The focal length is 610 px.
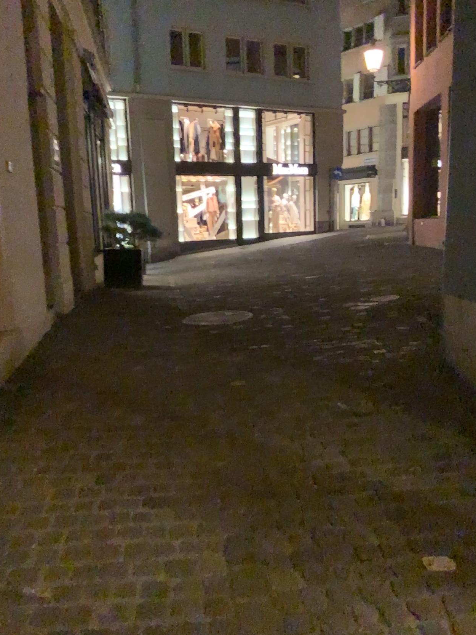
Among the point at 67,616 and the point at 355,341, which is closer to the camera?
the point at 67,616

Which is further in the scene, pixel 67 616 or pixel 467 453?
pixel 467 453

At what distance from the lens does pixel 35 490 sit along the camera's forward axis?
2581 millimetres

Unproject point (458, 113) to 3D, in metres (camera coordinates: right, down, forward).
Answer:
(1.27, -1.17, 3.49)

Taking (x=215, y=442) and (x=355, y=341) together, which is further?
(x=355, y=341)

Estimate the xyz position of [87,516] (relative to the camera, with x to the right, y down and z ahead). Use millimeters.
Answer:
(-597, 787, 2405)

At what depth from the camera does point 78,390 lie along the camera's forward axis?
3.73 metres

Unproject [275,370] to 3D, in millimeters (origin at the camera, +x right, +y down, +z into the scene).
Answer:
(251, 355, 4066)

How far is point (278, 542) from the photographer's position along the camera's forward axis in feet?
7.44

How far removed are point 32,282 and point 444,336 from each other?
308 centimetres

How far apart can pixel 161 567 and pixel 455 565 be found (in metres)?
1.01

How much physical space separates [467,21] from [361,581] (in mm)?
2935

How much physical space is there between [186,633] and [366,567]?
26.0 inches

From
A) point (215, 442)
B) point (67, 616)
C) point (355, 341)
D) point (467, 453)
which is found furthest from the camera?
point (355, 341)

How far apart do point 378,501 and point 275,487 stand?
437mm

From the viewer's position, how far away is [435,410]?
3.31 metres

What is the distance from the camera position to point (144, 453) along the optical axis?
2944 mm

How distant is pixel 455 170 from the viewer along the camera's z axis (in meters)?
3.60

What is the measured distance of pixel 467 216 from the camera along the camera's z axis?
3599 millimetres

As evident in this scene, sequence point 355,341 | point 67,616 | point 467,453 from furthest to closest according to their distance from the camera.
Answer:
point 355,341 → point 467,453 → point 67,616

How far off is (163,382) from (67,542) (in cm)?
173

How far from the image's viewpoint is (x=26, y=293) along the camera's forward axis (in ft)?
15.2

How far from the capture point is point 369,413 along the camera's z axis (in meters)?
3.32
